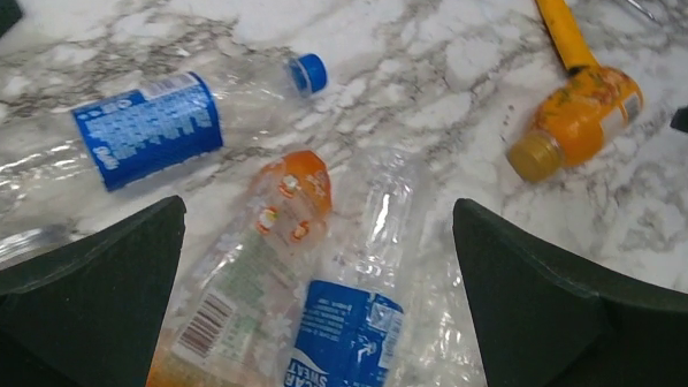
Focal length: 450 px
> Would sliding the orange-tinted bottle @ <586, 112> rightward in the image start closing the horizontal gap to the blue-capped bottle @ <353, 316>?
no
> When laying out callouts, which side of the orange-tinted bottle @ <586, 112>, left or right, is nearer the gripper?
left
